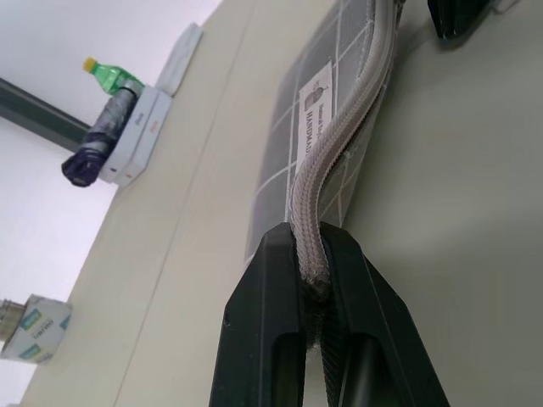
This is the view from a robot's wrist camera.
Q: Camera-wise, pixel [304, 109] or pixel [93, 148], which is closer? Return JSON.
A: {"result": "pixel [304, 109]"}
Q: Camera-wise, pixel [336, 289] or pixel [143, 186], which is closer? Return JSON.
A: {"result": "pixel [336, 289]"}
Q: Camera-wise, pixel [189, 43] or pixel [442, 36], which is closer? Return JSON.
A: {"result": "pixel [442, 36]"}
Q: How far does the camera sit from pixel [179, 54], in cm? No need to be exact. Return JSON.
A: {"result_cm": 67}
